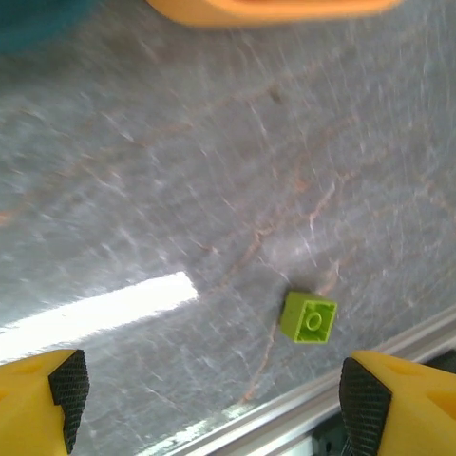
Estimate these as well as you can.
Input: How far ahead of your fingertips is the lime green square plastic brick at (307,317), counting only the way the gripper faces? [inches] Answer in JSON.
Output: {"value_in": 5.7}
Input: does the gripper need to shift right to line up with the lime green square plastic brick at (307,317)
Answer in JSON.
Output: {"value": true}
